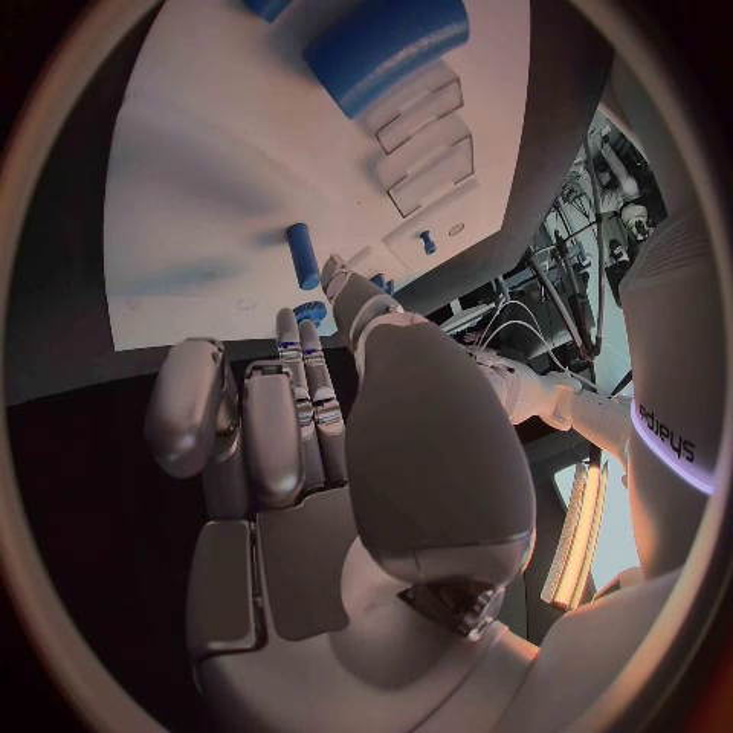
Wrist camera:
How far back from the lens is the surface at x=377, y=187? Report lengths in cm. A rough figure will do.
14
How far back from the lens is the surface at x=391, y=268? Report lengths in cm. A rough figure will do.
26
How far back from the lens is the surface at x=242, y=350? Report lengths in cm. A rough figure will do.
35
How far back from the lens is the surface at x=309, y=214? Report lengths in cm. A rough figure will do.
14
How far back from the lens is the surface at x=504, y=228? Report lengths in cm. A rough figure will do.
27
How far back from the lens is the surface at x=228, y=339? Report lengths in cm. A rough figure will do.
26
